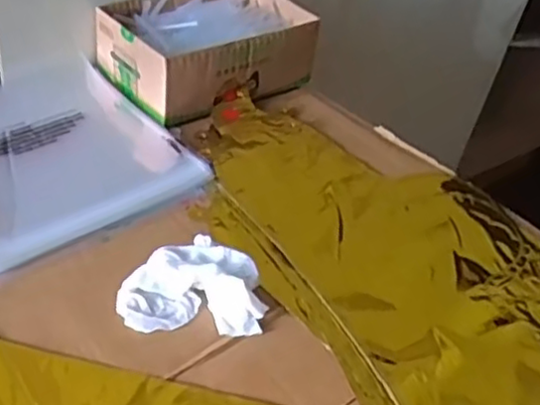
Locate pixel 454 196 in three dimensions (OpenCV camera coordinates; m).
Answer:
(0.153, -0.005, 0.592)

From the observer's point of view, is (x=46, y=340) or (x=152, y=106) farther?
(x=152, y=106)

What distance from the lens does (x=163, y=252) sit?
48.1cm

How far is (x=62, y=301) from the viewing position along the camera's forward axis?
44.6 cm

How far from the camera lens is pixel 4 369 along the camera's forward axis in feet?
1.309

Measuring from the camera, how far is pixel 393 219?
581 mm

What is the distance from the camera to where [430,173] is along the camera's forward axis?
24.34 inches

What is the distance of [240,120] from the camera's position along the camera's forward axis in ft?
2.053

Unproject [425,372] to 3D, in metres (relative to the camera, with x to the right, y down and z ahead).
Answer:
(0.098, 0.109, 0.450)

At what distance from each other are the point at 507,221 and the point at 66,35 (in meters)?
0.485

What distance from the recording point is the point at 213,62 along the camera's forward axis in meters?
0.612

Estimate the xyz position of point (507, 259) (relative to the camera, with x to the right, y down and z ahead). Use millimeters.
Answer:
(181, 44, 548)

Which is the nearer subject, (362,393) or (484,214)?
(362,393)

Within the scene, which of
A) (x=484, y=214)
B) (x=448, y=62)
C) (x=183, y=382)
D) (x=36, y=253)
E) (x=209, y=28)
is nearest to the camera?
(x=183, y=382)

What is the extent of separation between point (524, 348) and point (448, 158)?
1.015 m

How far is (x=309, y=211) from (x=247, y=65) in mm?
157

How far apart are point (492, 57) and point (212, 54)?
885 mm

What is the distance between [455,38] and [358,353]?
104.9cm

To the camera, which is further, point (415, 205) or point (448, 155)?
point (448, 155)

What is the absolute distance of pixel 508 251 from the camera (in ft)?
1.813

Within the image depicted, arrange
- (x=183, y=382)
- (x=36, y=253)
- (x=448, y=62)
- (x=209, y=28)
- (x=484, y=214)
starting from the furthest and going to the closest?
(x=448, y=62) → (x=209, y=28) → (x=484, y=214) → (x=36, y=253) → (x=183, y=382)

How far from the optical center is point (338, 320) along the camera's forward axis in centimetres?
47.2

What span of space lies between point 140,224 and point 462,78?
3.393ft
